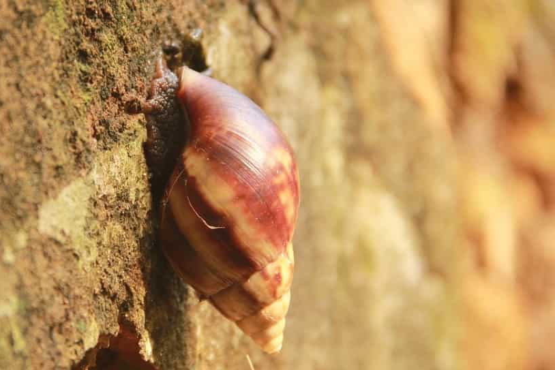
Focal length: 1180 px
the snail shell located at (231, 204) length: 61 mm
the snail shell located at (231, 204) - width: 30 mm
depth reading for the snail shell located at (231, 204): 244 mm
